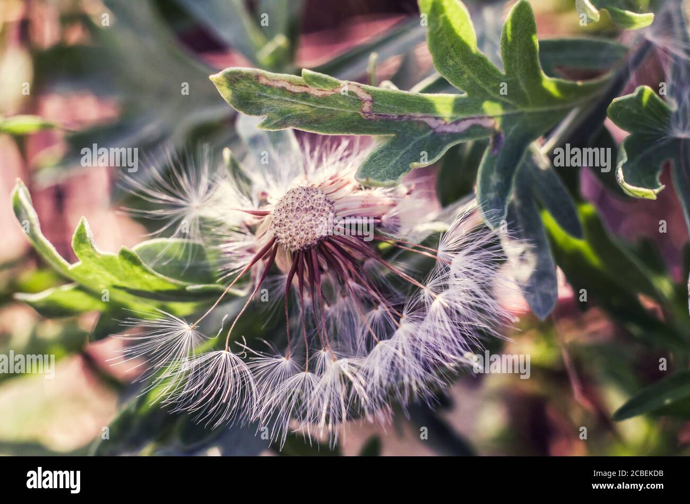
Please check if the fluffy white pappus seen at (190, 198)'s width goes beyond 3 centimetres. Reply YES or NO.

NO

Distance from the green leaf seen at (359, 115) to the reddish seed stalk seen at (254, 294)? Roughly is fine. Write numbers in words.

two centimetres

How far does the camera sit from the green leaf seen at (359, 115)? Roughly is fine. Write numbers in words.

nine centimetres

